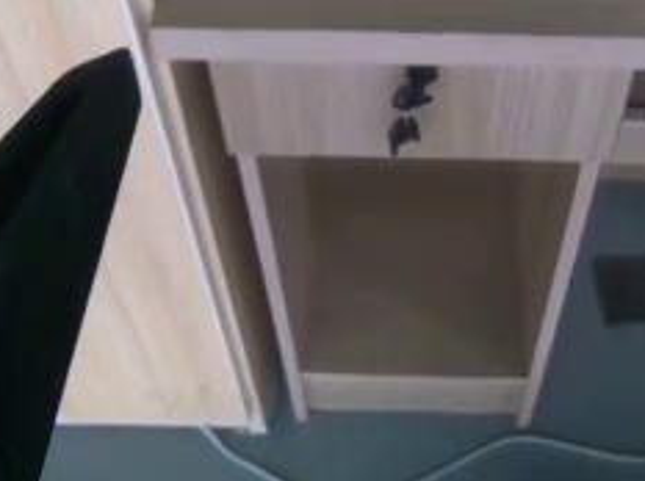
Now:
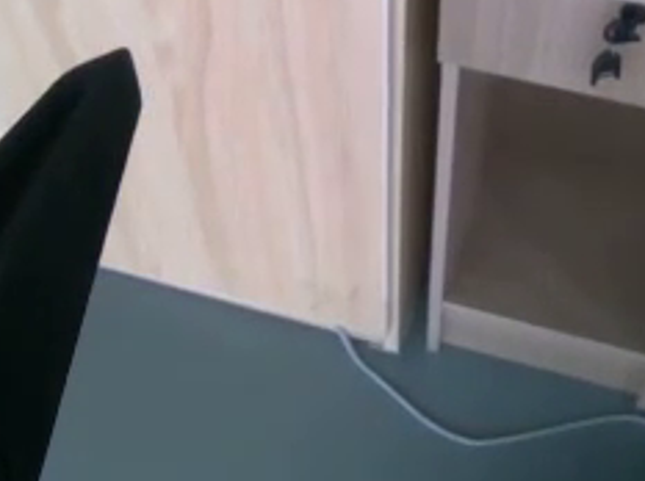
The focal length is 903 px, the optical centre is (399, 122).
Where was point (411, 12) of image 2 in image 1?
[186, 111]
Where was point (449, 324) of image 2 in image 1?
[314, 392]
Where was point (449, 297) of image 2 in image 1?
[307, 367]
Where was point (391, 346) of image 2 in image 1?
[258, 428]
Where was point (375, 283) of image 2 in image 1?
[222, 375]
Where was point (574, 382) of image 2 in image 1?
[451, 418]
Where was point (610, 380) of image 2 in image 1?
[486, 406]
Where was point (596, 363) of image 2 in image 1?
[468, 395]
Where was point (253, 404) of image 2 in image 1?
out of view
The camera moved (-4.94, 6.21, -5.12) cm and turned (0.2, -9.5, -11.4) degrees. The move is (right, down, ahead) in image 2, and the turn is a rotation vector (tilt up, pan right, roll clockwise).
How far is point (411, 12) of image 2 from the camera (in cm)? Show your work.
In image 1: (186, 111)
Lens distortion: small
Without the rotation = (186, 111) rotated by (-0.2, 9.5, 11.4) degrees = (344, 88)
Shift in y = 88 - 12 = 76 px
Pixels from centre = 88 - 122 = -34 px
Depth = (focal length * move down - pixels from centre * move ahead) / shift = (903 * 6.21 - (-34) * (-5.12)) / 76 = (5607.63 - 174.08) / 76 = 5433.55 / 76 = 71.5 cm
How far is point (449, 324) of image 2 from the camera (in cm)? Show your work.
In image 1: (314, 392)
Lens distortion: small
Without the rotation = (314, 392) rotated by (-0.2, 9.5, 11.4) degrees = (411, 386)
Shift in y = 386 - 324 = 62 px
Pixels from centre = 386 - 122 = 264 px
Depth = (focal length * move down - pixels from centre * move ahead) / shift = (903 * 6.21 - 264 * (-5.12)) / 62 = (5607.63 - (-1351.68)) / 62 = 6959.31 / 62 = 112.2 cm
